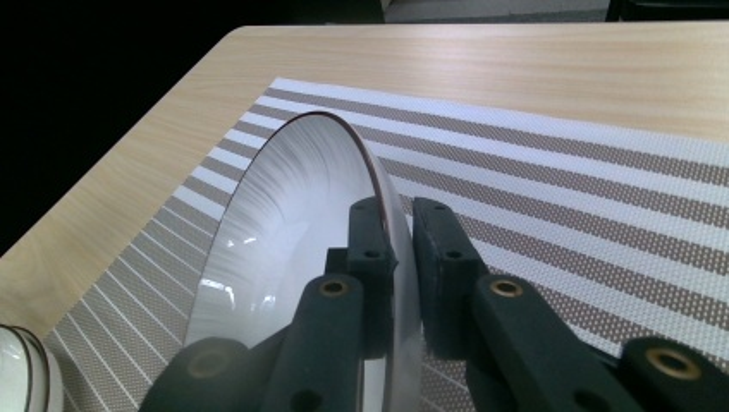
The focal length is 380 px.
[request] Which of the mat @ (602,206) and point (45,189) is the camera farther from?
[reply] My answer is point (45,189).
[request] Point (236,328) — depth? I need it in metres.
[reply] It's about 0.204 m away.
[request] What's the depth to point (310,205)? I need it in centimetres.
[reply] Looks like 17.6 cm.
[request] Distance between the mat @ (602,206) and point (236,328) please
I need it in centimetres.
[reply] I'd say 20.1 cm.
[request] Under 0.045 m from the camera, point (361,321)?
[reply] nope
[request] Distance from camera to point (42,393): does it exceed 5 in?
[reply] yep
